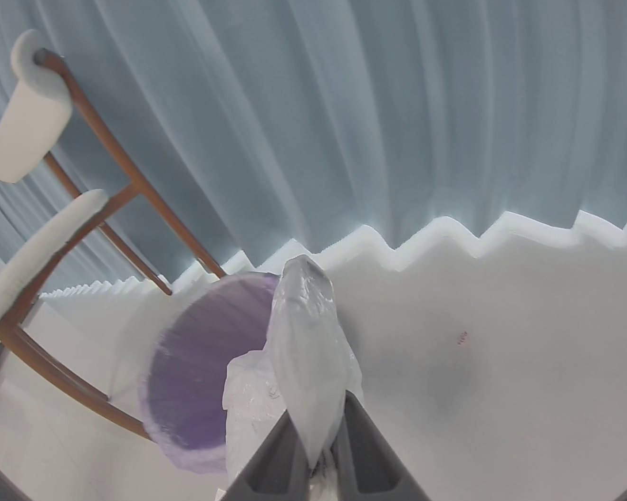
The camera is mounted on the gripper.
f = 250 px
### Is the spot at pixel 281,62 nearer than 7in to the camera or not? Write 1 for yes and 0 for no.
0

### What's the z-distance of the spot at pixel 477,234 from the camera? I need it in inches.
19.8in

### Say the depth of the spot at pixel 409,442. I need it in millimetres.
285mm

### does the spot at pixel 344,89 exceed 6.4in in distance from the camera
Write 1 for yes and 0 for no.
1

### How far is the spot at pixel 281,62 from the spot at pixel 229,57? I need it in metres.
0.093m

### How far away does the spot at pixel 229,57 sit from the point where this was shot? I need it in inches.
14.2in

